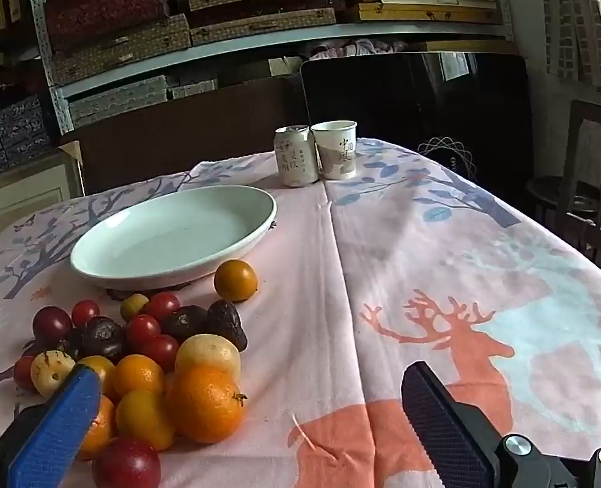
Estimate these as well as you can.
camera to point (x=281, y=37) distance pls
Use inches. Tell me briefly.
Measured from the camera, point (x=281, y=37) is 48.1 in away.
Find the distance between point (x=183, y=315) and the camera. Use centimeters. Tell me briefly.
In camera coordinates, point (x=183, y=315) has a depth of 28.9 cm.
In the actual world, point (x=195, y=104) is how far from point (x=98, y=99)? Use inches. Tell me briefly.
The real-world distance between point (x=195, y=104) and point (x=98, y=99) is approximately 15.5 in.
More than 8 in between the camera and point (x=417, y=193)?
Yep.
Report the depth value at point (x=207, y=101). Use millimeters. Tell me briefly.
The camera is separated from point (x=207, y=101) by 1247 mm.
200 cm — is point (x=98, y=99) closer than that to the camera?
Yep.
